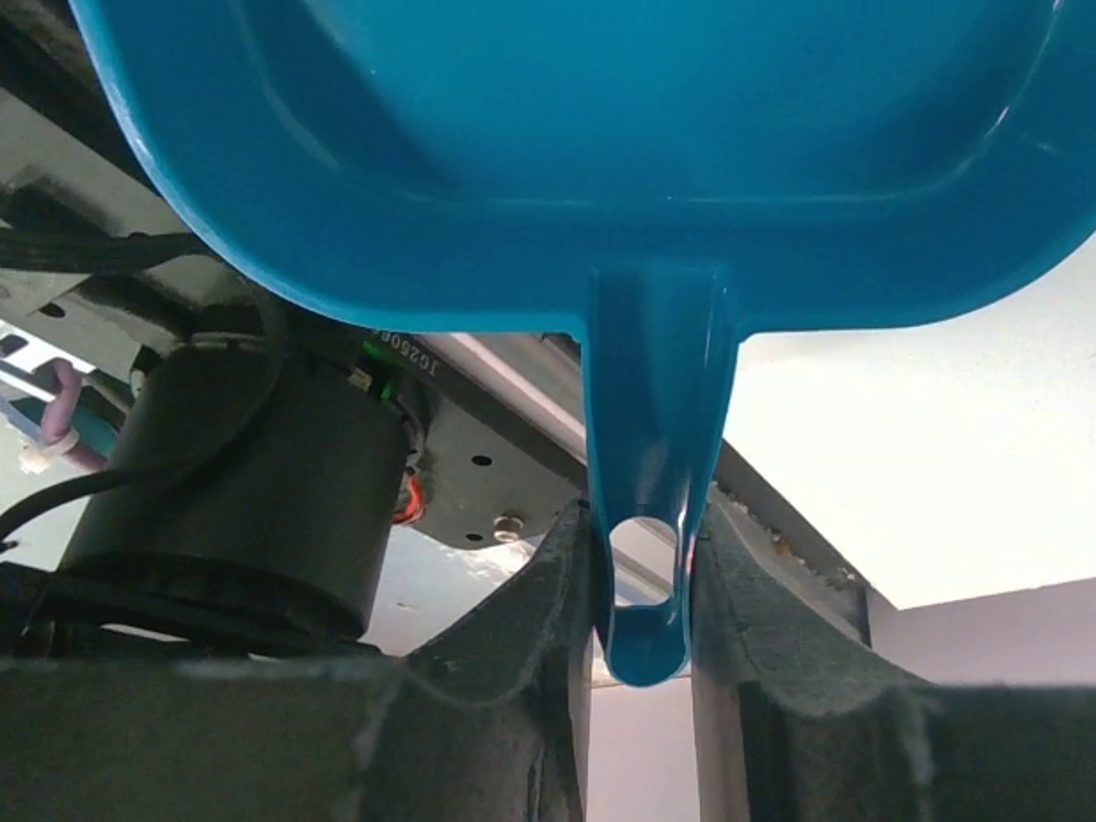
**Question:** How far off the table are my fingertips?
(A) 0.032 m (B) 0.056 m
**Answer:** B

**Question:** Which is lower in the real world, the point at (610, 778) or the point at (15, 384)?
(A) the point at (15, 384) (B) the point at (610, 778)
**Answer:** A

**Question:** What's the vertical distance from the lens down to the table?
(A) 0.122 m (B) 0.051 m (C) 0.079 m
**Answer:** A

